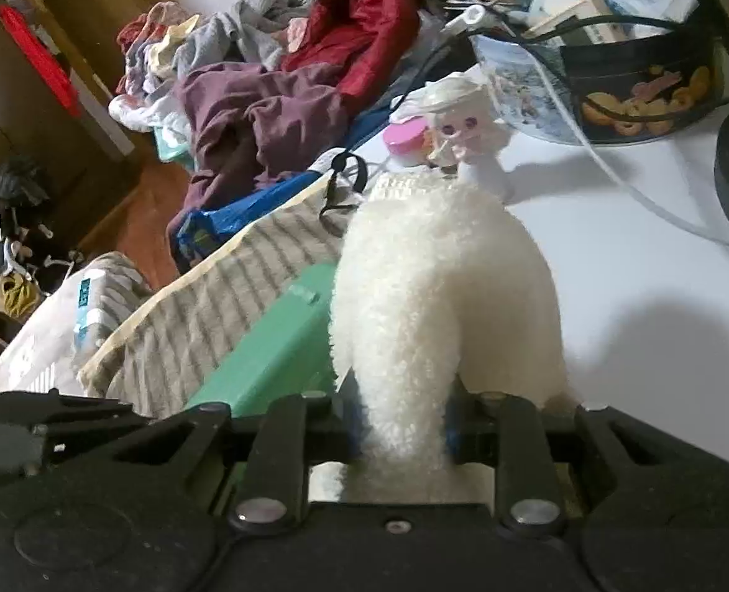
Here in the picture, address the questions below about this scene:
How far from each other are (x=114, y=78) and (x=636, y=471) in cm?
384.1

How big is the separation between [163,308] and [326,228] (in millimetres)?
172

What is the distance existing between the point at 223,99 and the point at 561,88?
0.44 m

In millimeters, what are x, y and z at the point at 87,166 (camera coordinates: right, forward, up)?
(-1850, 2588, 816)

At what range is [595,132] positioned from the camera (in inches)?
11.34

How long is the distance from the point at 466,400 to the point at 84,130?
10.599ft

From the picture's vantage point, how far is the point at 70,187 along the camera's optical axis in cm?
250.0

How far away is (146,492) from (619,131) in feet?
1.11

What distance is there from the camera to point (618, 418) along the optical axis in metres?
0.08

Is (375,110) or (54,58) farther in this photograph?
(54,58)

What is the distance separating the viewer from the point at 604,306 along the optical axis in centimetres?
23.0

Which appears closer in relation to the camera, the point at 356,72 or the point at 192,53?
the point at 356,72

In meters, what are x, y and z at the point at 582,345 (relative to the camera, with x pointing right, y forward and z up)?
(0.114, 0.224, -0.027)

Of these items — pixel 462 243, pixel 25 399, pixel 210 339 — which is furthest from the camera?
pixel 210 339

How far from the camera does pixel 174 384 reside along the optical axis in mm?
344

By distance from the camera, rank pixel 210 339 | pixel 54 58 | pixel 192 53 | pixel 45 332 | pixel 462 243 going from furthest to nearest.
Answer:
pixel 54 58 → pixel 45 332 → pixel 192 53 → pixel 210 339 → pixel 462 243

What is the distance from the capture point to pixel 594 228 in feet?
0.85

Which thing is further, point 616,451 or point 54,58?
point 54,58

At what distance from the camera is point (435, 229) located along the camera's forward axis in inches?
4.87

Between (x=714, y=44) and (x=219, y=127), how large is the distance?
53.8 centimetres

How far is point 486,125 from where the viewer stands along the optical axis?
0.886 feet

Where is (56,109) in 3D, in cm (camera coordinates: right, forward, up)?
(-197.0, 226.5, 112.1)

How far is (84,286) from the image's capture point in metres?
1.15
